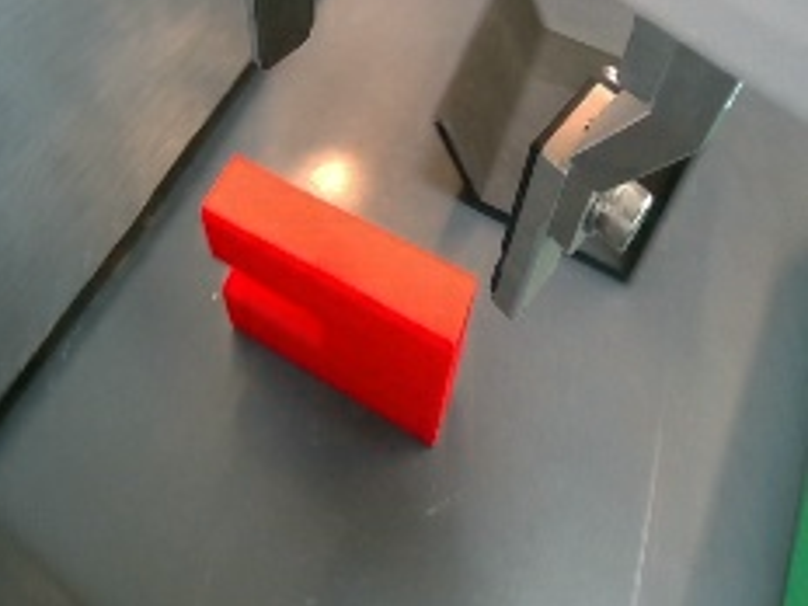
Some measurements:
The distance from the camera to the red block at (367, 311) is 7.4 inches.
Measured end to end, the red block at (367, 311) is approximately 4.0 inches.
